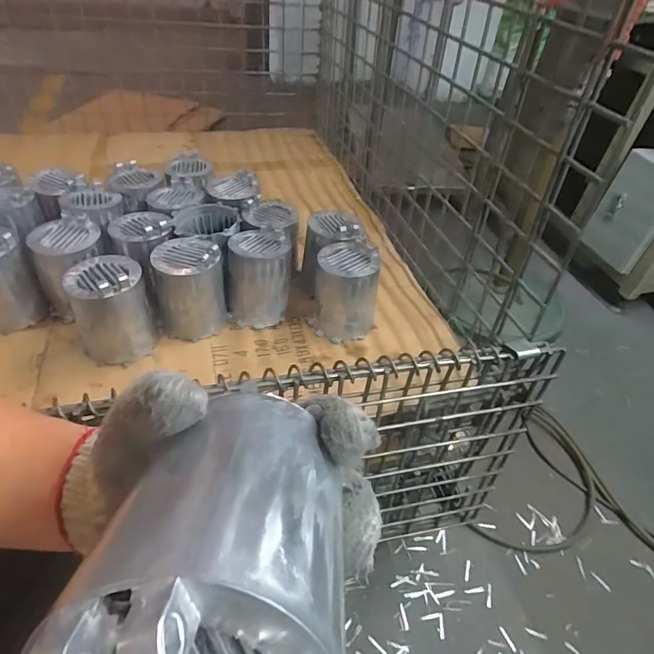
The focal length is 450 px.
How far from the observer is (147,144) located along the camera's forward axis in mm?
1122

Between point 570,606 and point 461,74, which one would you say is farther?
point 570,606

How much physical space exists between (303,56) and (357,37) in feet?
0.92

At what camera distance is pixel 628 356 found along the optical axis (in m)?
1.15

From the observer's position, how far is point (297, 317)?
685 millimetres

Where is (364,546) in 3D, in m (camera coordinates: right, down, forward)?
(0.017, 0.098, 0.201)

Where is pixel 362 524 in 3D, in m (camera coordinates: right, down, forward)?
(0.016, 0.091, 0.206)

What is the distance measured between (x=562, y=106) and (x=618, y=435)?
0.86 meters

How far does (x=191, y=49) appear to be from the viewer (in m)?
1.11

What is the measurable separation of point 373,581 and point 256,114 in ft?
3.74

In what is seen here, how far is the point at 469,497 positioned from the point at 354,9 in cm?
93.0

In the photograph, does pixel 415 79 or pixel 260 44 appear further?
pixel 260 44

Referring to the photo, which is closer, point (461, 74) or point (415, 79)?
point (461, 74)

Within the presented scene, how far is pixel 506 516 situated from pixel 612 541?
0.18 meters

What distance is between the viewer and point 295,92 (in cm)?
119.9

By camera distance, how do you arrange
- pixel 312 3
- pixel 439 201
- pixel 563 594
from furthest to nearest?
1. pixel 312 3
2. pixel 563 594
3. pixel 439 201

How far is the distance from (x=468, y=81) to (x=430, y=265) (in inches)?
10.98

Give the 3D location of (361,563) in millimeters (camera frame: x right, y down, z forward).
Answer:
(15, 105, 199)

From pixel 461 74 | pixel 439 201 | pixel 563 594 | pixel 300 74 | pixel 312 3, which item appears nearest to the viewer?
pixel 461 74

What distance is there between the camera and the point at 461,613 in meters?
0.74

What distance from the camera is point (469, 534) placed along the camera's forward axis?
2.743 ft

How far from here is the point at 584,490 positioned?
88.9cm

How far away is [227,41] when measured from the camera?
1116 mm
